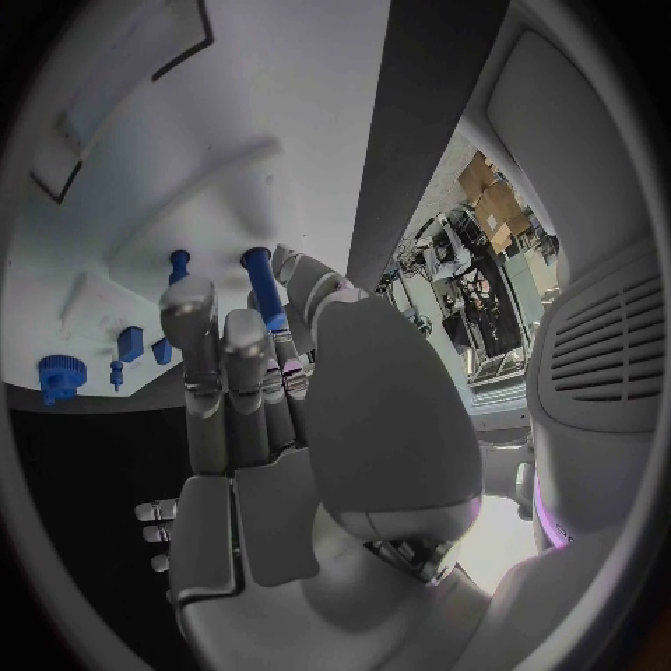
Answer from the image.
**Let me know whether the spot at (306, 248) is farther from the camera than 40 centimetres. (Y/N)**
N

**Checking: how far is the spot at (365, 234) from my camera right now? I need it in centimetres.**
17.6 centimetres

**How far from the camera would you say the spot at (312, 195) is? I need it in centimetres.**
10.6 centimetres

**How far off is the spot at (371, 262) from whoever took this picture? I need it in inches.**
9.4 inches

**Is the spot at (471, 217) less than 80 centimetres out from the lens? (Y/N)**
N

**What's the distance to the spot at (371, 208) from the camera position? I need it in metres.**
0.146 metres

